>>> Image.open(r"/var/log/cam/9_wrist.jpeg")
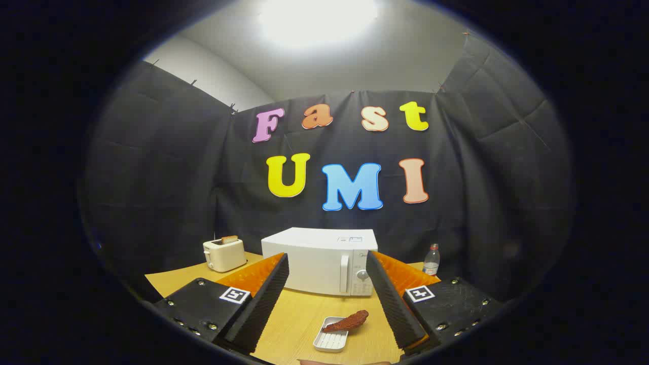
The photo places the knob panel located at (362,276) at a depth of 441 millimeters.
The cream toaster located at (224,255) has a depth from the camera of 609 millimeters.
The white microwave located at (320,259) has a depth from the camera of 474 millimeters.
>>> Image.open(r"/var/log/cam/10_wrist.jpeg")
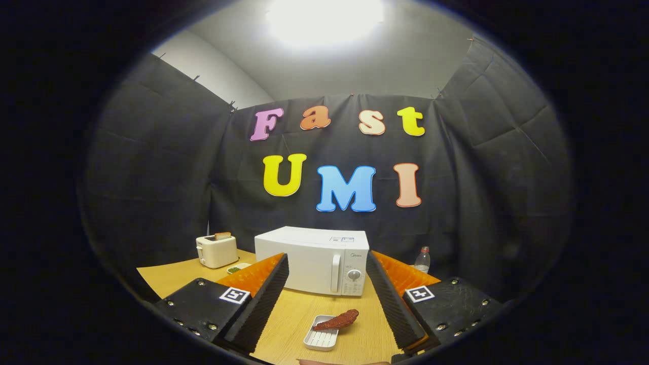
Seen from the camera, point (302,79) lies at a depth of 2058 millimeters.
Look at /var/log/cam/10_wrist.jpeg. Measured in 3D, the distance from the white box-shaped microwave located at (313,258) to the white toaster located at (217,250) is 494 millimeters.
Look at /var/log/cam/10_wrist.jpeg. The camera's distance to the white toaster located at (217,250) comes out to 595 millimeters.
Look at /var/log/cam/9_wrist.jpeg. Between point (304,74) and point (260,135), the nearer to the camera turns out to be point (260,135).
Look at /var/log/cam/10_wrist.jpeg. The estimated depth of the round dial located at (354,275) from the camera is 457 millimeters.
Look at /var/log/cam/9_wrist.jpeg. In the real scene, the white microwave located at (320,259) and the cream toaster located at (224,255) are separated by 500 millimeters, point to point.
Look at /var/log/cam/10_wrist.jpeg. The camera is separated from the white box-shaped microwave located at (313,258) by 485 millimeters.
